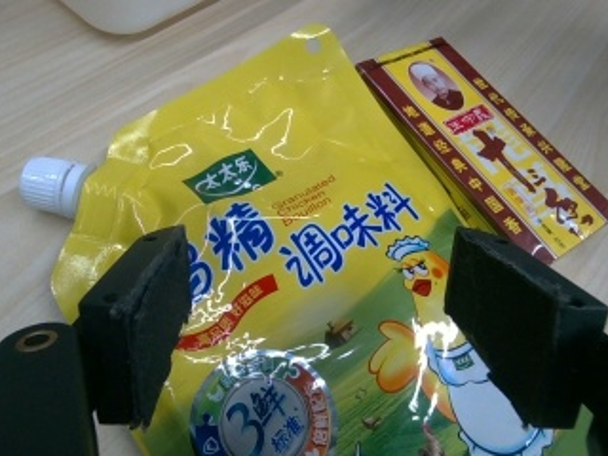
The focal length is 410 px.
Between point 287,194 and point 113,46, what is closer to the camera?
point 287,194

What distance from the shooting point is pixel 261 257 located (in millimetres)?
143

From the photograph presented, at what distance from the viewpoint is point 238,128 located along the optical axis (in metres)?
0.175

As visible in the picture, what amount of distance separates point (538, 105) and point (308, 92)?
0.488 ft

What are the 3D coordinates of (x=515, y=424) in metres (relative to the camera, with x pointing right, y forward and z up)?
(0.066, 0.131, -0.061)

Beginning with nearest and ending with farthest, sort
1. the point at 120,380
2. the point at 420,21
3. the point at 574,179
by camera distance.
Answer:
the point at 120,380 → the point at 574,179 → the point at 420,21

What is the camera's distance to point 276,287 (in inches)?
5.48

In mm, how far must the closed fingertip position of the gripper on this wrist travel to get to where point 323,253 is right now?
31

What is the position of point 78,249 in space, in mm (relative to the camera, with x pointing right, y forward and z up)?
(-78, 139, -8)

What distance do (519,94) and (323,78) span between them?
134mm

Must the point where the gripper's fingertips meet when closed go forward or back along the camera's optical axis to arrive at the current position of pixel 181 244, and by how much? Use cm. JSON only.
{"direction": "back", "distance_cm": 2.0}

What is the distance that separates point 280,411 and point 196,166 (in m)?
0.096

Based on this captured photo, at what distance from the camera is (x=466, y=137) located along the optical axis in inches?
7.30

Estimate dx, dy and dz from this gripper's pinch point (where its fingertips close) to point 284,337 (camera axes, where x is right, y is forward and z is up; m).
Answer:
(-0.010, 0.019, -0.028)

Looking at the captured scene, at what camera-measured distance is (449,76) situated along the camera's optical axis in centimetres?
20.4

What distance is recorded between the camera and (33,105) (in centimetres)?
17.5

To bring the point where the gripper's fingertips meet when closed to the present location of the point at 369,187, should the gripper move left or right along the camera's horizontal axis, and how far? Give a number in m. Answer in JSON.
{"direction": "right", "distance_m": 0.022}

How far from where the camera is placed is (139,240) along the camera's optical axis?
91mm

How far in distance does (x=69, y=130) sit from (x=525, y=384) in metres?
0.187

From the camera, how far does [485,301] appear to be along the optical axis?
88 millimetres

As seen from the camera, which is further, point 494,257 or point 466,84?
point 466,84

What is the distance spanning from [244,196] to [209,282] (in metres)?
0.035

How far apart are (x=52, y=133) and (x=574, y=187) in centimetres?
22.7

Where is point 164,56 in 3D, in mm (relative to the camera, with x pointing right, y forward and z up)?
(-71, 204, 87)

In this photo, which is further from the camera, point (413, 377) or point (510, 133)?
point (510, 133)

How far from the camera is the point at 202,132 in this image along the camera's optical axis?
0.560 ft

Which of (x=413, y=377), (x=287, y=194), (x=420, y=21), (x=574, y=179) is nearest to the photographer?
(x=413, y=377)
